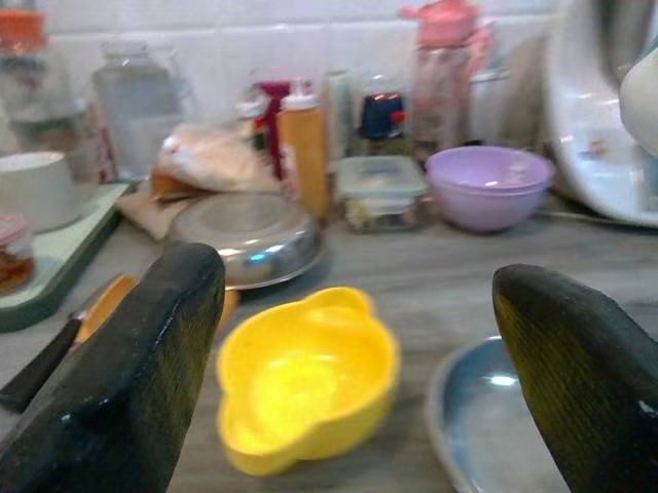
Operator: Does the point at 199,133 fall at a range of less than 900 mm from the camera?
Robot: Yes
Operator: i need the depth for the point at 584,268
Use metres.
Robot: 0.426 m
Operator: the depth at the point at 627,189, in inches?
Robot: 19.0 in
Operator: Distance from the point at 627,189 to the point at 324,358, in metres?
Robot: 0.427 m
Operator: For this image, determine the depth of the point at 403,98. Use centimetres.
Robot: 67.1 cm
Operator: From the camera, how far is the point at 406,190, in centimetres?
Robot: 49.2 cm
